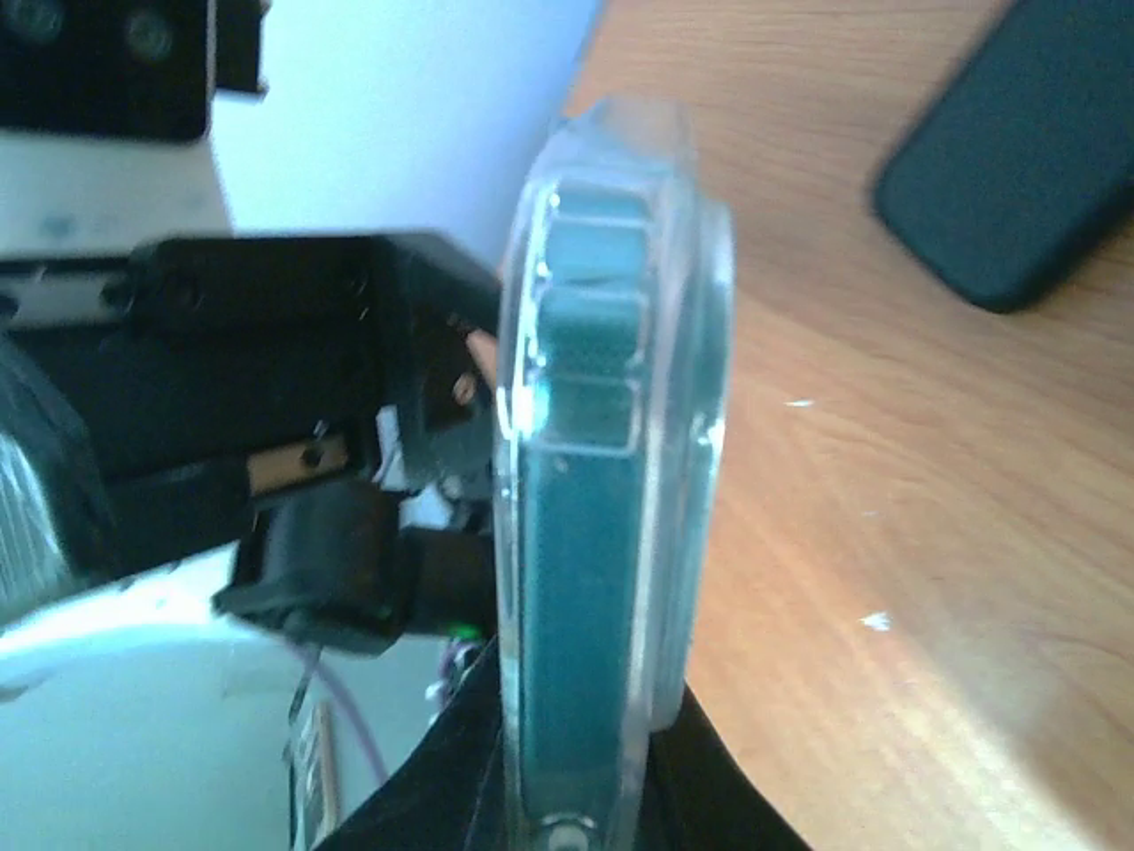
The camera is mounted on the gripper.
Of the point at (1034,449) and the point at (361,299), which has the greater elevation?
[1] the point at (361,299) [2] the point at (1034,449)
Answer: 1
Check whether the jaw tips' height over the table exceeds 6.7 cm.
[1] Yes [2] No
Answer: 1
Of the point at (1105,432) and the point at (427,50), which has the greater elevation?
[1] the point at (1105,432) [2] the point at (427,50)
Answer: 2
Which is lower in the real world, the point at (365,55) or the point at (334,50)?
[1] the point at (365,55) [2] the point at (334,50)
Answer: 1
